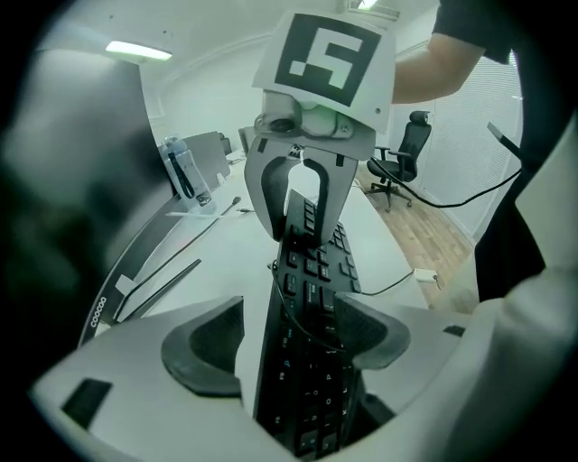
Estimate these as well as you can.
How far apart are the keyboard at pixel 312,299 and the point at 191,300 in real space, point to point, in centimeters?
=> 21.3 centimeters
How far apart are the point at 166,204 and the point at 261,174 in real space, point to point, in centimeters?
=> 28.9 centimeters
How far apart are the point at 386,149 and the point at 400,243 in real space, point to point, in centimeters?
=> 141.2 centimeters
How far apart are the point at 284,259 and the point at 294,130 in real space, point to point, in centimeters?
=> 11.2 centimeters
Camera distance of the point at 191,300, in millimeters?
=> 186 millimeters
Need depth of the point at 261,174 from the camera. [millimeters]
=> 124 millimeters
